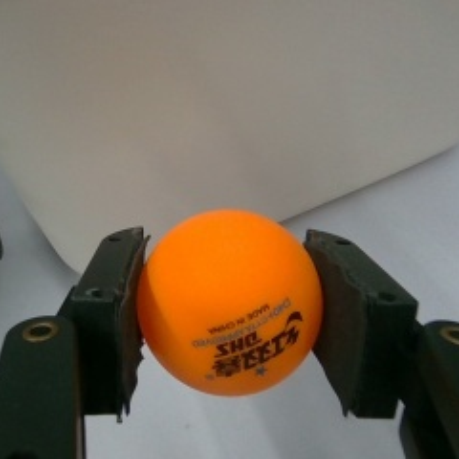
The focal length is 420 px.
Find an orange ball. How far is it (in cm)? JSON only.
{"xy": [228, 297], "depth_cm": 6.5}
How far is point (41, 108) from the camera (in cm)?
11.9
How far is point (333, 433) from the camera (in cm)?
16.2
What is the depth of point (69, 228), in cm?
16.7
